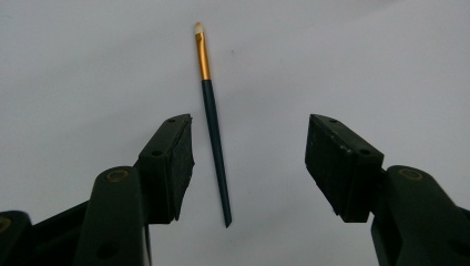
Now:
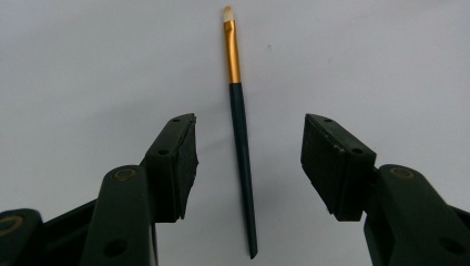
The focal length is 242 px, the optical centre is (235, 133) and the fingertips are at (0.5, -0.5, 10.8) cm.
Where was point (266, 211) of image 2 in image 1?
[240, 189]
